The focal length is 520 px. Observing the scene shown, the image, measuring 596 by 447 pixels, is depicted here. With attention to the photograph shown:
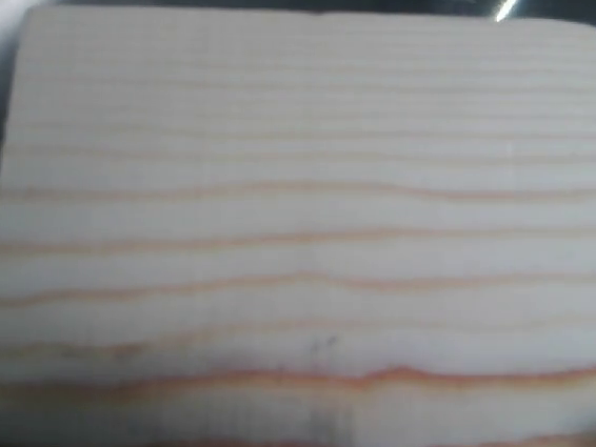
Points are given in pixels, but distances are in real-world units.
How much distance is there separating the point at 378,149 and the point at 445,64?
1.6cm

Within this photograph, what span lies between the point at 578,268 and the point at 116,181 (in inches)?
2.20

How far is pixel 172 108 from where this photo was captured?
0.065m

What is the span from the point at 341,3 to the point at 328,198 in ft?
0.377

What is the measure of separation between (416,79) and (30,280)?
0.053 metres

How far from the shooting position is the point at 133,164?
6.3 centimetres

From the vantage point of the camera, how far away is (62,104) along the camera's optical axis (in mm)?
65

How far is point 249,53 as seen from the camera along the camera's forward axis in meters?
0.068

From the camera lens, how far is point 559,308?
6.1cm

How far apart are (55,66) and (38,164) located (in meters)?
0.014

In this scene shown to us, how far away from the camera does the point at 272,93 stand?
0.066m

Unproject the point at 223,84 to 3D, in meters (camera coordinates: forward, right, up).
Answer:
(0.066, -0.010, 0.018)

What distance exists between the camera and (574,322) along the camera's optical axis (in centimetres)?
6.1

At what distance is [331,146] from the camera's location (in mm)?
64

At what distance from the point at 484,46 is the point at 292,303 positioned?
4.3 centimetres

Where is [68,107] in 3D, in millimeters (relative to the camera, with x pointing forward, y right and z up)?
(65, -29, 15)

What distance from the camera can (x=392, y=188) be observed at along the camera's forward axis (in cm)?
6.3

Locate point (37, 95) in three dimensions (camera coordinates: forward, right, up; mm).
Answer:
(65, -33, 16)
